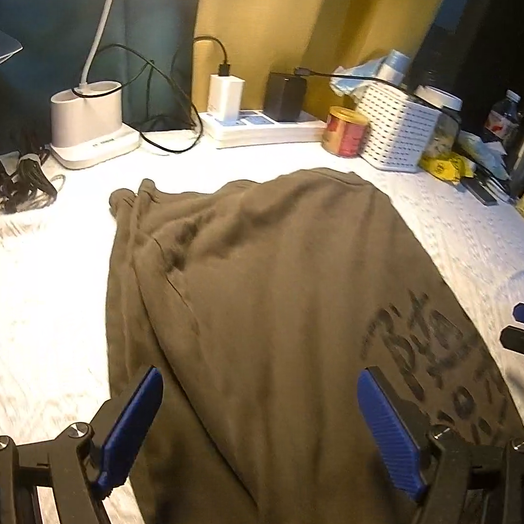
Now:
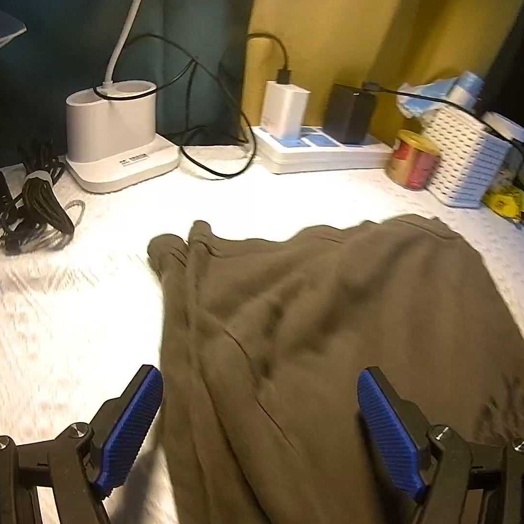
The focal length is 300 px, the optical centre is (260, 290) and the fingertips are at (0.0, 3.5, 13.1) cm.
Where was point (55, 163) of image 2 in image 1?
[42, 150]
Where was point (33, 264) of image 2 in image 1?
[26, 216]
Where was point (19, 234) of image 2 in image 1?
[15, 200]
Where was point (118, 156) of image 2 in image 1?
[91, 141]
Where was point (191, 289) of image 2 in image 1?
[133, 219]
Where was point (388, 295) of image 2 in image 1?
[286, 226]
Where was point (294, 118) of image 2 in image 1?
[233, 103]
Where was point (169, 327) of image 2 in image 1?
[117, 244]
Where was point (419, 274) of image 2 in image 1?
[319, 209]
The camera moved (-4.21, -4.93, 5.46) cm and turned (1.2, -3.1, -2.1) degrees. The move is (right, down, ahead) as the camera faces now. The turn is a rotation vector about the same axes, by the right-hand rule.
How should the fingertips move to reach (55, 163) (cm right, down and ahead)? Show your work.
Same point in image 1: (42, 150)
Lens distortion: too large to triangulate
Estimated depth: about 21.9 cm
Right of the camera: about -19.8 cm
Down from the camera: about -12.3 cm
Offset = (right, down, depth) - fingertips = (-19.8, -12.3, 21.9) - (0.0, 3.5, 13.1) = (-19.8, -15.8, 8.8) cm
Between the fingers? no
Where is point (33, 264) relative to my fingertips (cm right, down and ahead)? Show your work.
Same point in image 1: (26, 216)
Lens distortion: too large to triangulate
Estimated depth: about 14.7 cm
Right of the camera: about -14.2 cm
Down from the camera: about -1.6 cm
Offset = (right, down, depth) - fingertips = (-14.2, -1.6, 14.7) - (0.0, 3.5, 13.1) = (-14.2, -5.1, 1.6) cm
Between the fingers? no
